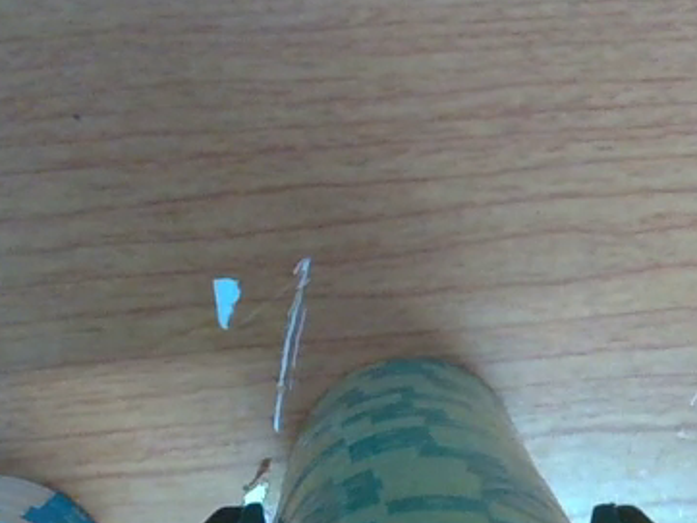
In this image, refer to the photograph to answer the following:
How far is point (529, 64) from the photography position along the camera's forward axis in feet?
0.404

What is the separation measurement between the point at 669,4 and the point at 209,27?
75 mm

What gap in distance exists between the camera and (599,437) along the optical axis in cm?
13.3

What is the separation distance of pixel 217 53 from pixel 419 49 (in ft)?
0.104

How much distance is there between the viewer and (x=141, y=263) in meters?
0.124

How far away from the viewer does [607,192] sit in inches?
4.99

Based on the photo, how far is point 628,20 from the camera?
12.3 cm

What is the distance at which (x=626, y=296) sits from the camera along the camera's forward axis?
0.130 m

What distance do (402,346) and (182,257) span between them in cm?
3.9

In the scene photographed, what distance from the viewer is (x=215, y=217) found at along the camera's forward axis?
12.3 centimetres

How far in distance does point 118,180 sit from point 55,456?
1.82 inches

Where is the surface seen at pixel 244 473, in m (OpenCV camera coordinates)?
(-0.017, 0.036, 0.130)

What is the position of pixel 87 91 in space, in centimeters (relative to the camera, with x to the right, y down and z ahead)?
(-3.9, -2.6, 12.0)

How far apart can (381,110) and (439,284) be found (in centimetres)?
3.0

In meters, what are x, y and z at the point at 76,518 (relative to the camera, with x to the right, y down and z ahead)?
(-0.044, 0.041, 0.125)

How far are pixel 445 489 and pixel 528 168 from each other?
6.3 cm

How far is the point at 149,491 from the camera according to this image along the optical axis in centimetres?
12.9

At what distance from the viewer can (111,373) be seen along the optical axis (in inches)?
4.95
